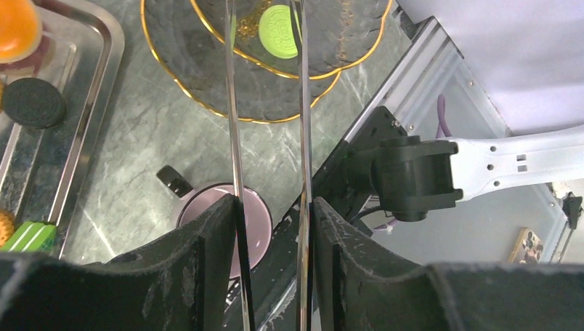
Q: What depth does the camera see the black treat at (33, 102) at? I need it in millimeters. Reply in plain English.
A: The distance between the lens and the black treat at (33, 102) is 280 millimeters.
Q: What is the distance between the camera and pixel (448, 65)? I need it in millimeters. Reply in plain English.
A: The depth of pixel (448, 65) is 528 millimeters.
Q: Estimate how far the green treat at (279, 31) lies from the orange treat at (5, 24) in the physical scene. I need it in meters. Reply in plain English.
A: Measured in 3D, the distance from the orange treat at (5, 24) to the green treat at (279, 31) is 0.232 meters.
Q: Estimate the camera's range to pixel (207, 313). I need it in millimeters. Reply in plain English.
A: From the viewpoint of this photo, pixel (207, 313) is 99 millimeters away.
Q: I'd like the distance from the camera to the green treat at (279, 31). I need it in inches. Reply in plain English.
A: The distance from the camera to the green treat at (279, 31) is 10.5 inches.
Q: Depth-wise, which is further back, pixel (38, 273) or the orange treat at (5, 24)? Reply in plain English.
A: When pixel (38, 273) and the orange treat at (5, 24) are compared by camera distance, the farther is the orange treat at (5, 24).
